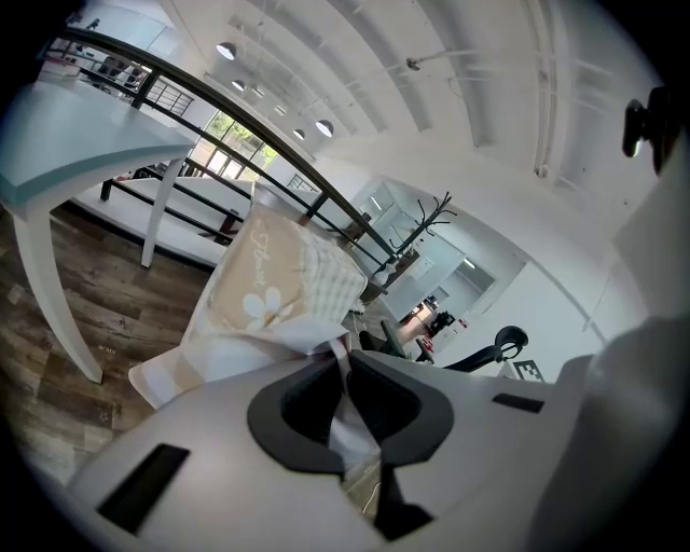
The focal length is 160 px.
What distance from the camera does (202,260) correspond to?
2.970ft

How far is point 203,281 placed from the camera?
0.887 meters

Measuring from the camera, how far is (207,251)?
3.215ft
